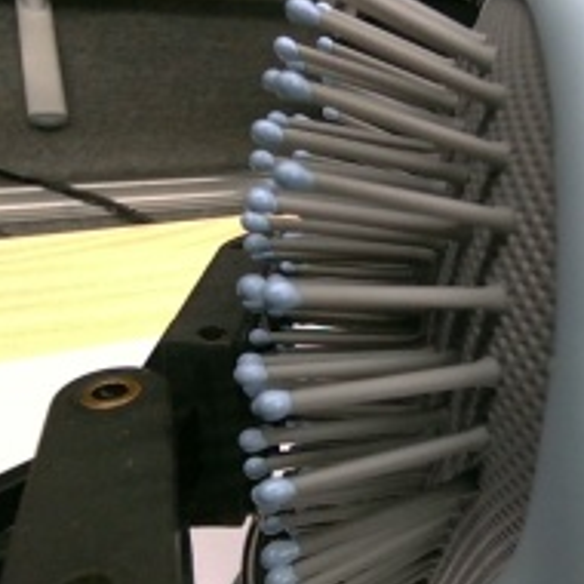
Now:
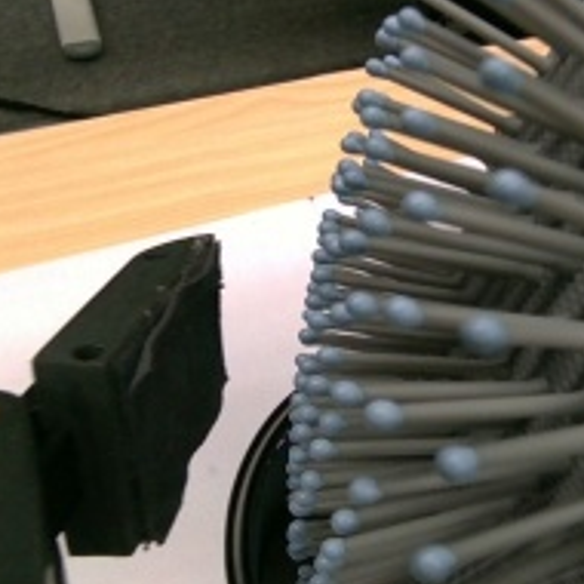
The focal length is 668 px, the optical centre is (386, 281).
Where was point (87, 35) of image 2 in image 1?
[54, 107]
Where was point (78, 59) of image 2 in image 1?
[42, 128]
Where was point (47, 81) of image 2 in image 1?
[9, 144]
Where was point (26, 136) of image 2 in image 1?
[52, 239]
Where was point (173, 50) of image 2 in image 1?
[135, 130]
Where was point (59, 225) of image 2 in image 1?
[77, 317]
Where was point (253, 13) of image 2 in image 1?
[214, 105]
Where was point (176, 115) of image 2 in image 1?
[176, 232]
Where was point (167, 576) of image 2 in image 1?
out of view
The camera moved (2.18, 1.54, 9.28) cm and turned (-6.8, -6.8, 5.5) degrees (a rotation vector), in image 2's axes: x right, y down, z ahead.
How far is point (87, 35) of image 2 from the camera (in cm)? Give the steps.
In image 1: (54, 107)
Lens distortion: small
Without the rotation = (54, 107) rotated by (6.8, 6.8, -5.5) degrees = (120, 60)
Parallax in x = 120 - 87 = 33 px
Pixels from centre = 120 - 386 = -266 px
Depth = (focal length * move right - pixels from centre * move ahead) / parallax = (668 * 2.18 - (-266) * 9.28) / 33 = (1456.24 - (-2468.48)) / 33 = 3924.72 / 33 = 118.9 cm
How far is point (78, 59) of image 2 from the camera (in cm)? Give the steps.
In image 1: (42, 128)
Lens distortion: small
Without the rotation = (42, 128) rotated by (6.8, 6.8, -5.5) degrees = (112, 82)
Parallax in x = 112 - 78 = 34 px
Pixels from centre = 112 - 386 = -274 px
Depth = (focal length * move right - pixels from centre * move ahead) / parallax = (668 * 2.18 - (-274) * 9.28) / 34 = (1456.24 - (-2542.72)) / 34 = 3998.96 / 34 = 117.6 cm
